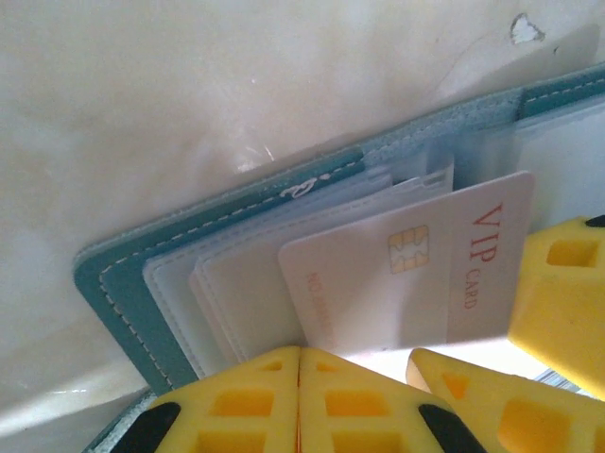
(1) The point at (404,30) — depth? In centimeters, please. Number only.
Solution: 6.9
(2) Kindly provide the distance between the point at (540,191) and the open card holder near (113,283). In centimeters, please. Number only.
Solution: 10.1
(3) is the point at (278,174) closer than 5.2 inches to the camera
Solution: yep
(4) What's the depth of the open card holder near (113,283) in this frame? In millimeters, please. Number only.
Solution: 68
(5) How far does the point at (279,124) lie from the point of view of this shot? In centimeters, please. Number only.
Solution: 6.8
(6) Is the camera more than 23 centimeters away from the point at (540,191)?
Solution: nope
